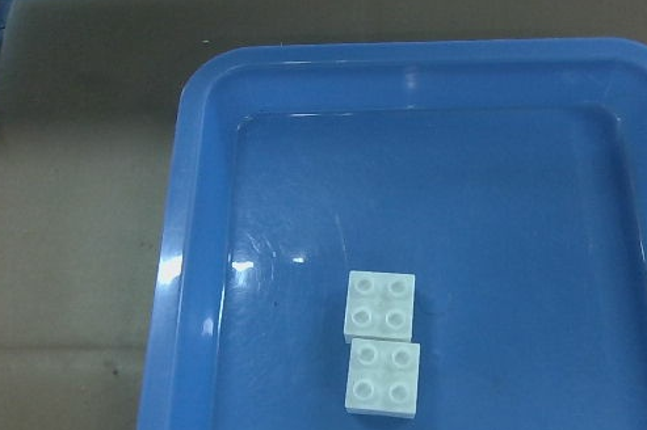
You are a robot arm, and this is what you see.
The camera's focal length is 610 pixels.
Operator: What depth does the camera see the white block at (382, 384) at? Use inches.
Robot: 10.8 inches
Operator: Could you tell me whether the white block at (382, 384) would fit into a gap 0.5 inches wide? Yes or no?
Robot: no
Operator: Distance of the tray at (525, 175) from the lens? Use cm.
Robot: 33.1 centimetres
